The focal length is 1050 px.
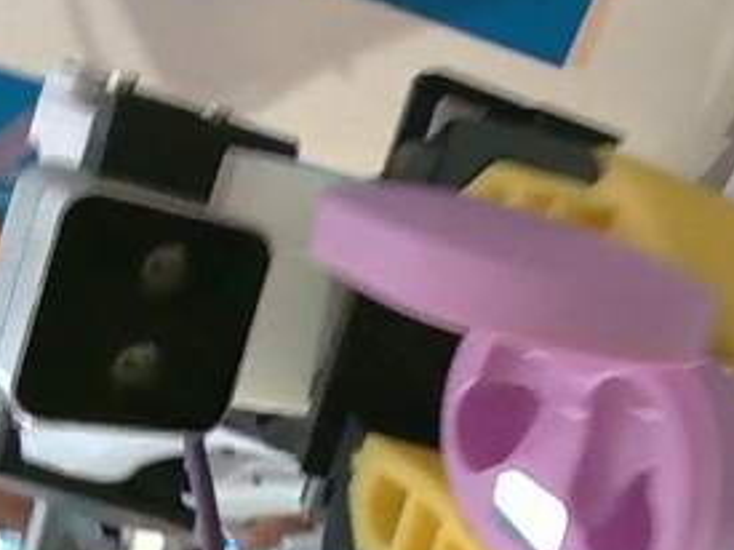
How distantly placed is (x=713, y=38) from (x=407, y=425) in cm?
58.9

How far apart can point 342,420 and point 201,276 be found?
4.4 centimetres

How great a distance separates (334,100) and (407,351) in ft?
1.758

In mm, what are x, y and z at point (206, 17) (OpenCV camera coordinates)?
(-104, -169, 708)

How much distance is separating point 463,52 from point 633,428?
24.10 inches

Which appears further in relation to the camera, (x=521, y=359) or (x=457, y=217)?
(x=521, y=359)

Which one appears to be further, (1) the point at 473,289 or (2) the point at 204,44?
(2) the point at 204,44

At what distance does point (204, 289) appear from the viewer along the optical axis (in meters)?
0.205

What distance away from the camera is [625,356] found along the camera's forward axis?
0.127 metres

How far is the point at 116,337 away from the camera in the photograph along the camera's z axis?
200 millimetres

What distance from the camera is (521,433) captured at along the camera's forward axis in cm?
15.8

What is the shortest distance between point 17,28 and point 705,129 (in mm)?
481

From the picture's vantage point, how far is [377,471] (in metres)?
0.200

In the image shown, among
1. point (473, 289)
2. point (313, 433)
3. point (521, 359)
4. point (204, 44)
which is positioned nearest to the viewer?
point (473, 289)

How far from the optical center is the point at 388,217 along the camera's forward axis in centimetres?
13.9

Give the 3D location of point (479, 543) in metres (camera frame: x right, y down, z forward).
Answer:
(0.018, 0.043, 0.165)

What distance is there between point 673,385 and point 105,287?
0.108m

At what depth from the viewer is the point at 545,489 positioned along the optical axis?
0.148m

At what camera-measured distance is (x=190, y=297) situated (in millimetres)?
204

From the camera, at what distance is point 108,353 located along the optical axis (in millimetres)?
200

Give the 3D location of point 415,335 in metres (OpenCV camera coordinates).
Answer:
(0.010, 0.013, 0.219)

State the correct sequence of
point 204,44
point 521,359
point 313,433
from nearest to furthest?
point 521,359, point 313,433, point 204,44

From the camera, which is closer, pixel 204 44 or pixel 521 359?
pixel 521 359
